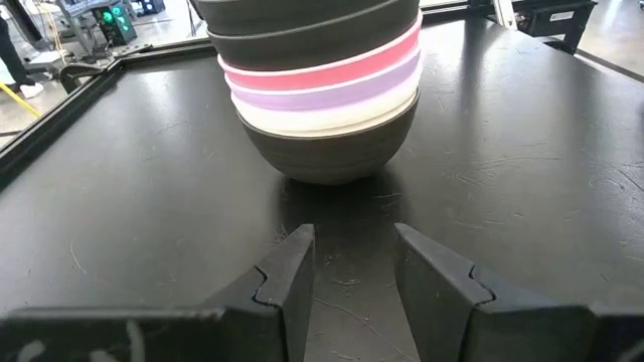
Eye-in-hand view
the spot at pixel (621,272) depth value (inches)	8.0
the spot at pixel (210,178) camera distance (inches)	13.1
point-to-point distance the spot at pixel (621,272)–the spot at pixel (210,178) (inches)	13.2
nearest pick (the spot at pixel (205,51), the spot at pixel (319,142))	spot at pixel (319,142)
the spot at pixel (321,113) distance from viewpoint (inches)	8.2
